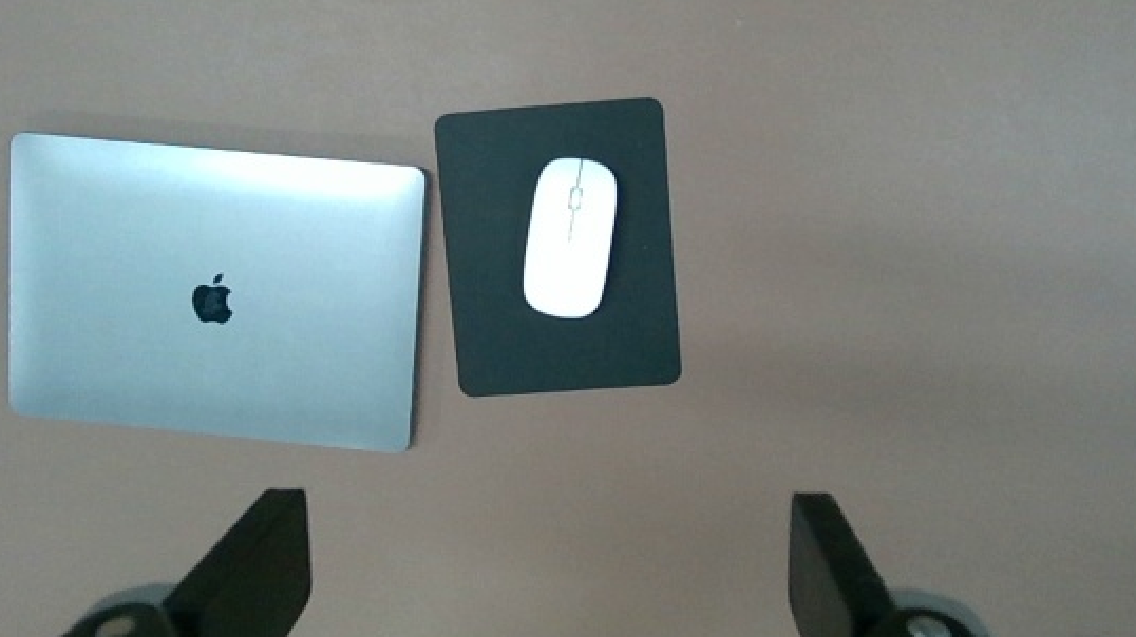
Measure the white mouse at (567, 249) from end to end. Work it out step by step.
True size ≈ 11.5 cm
Endpoints: (558, 317), (581, 159)
Apparent size = √((581 − 558)² + (317 − 159)²) = 160 px
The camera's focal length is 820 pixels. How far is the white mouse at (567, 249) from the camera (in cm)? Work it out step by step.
Distance = focal length × true size ÷ apparent size = 820 × 11.5 ÷ 160 = 58.9 cm
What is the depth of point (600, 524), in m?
0.61
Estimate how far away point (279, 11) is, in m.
0.58
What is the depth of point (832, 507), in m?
0.14
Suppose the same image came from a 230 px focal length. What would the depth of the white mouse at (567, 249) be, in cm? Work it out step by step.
Distance = focal length × true size ÷ apparent size = 230 × 11.5 ÷ 160 = 16.5 cm
